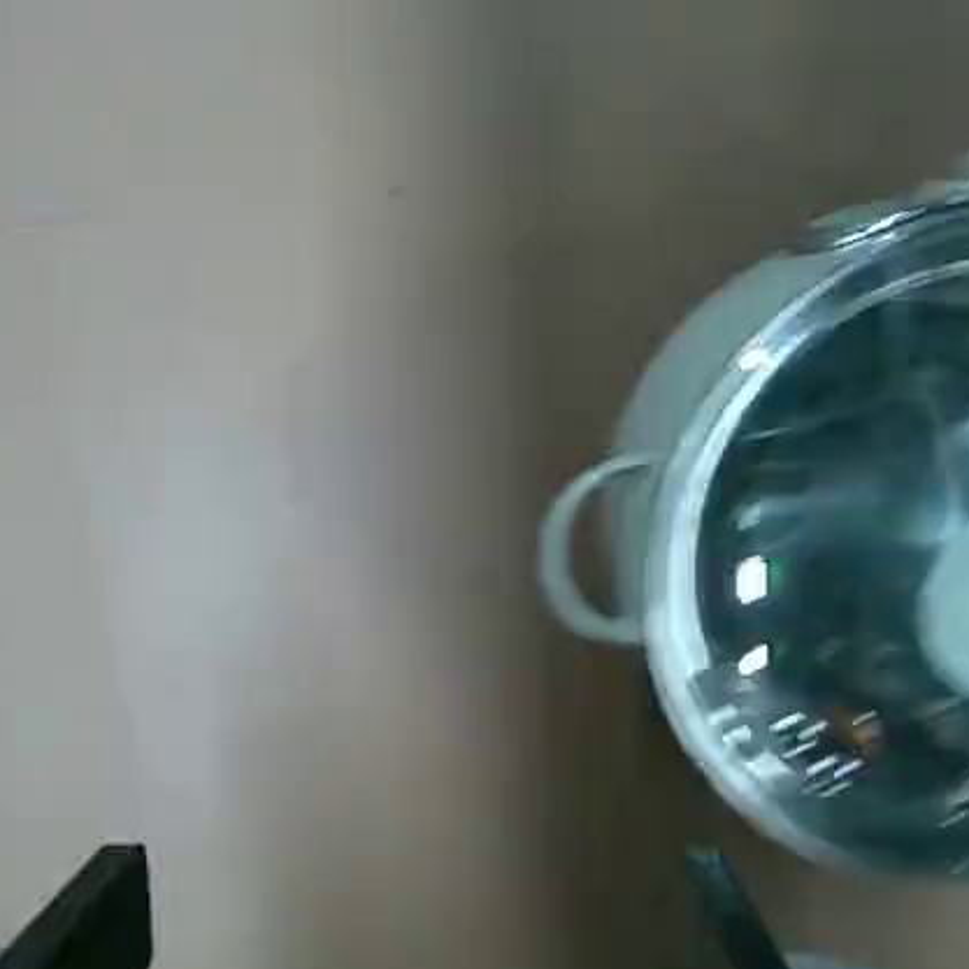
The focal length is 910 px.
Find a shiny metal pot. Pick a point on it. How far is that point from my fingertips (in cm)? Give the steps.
Where the fingertips would meet: at (418, 863), depth ≈ 15.6 cm
Shiny metal pot: at (898, 486), depth ≈ 34.7 cm
Ahead = object depth - fingertip depth = 34.7 - 15.6 = 19.1 cm
Right of the fingertips ≈ 17.5 cm
Down from the fingertips ≈ -8.3 cm
Total distance = sqrt(ahead^2 + right^2 + down^2) = sqrt(19.1^2 + 17.5^2 + (-8.3)^2) = 27.2 cm
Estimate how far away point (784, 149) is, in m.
0.396
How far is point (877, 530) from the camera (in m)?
0.346
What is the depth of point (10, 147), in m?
0.413
